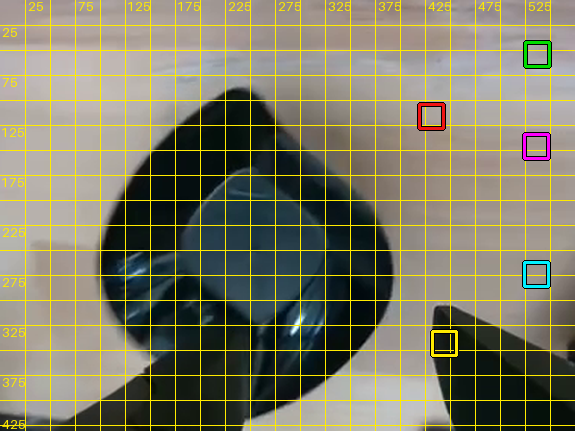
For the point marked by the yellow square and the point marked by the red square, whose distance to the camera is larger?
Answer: The point marked by the red square
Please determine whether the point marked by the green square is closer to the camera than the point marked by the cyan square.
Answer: Yes
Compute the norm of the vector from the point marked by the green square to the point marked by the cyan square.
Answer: 69 mm
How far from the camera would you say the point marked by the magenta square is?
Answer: 145 mm
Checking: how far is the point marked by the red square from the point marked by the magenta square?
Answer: 32 mm
